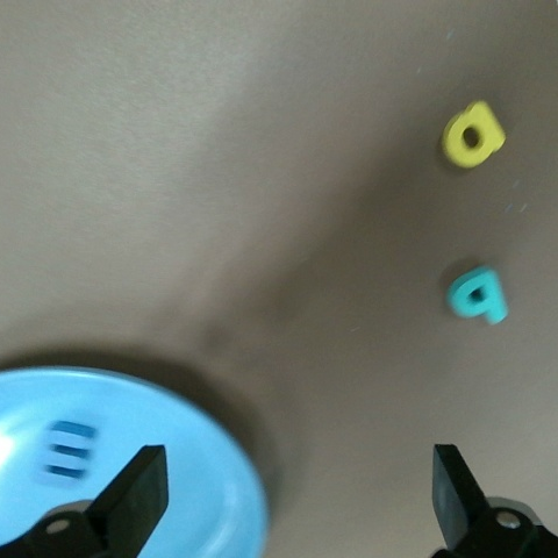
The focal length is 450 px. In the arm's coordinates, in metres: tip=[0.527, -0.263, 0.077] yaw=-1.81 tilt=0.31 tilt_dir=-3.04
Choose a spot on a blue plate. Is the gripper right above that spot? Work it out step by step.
Blue plate: pixel (45, 435)
Spot straight below the gripper: (293, 342)
Error right in the picture ~ -0.133 m
Error up in the picture ~ -0.040 m
Picture right, in the arm's axes = (cos(yaw), sin(yaw)) = (cos(-1.81), sin(-1.81)) = (-0.237, -0.972)
Picture up, in the arm's axes = (-sin(yaw), cos(yaw)) = (0.972, -0.237)
Move = error right * picture right + error up * picture up = -0.133 * (-0.237, -0.972) + (-0.040) * (0.972, -0.237) = (-0.007, 0.139) m
Goal = tip + move = (0.527, -0.263) + (-0.007, 0.139) = (0.520, -0.124) m
Length of the move = sqrt((-0.007)**2 + 0.139**2) = 0.139 m
Lined up (within 0.02 m)? 0.139 >= 0.02, so no
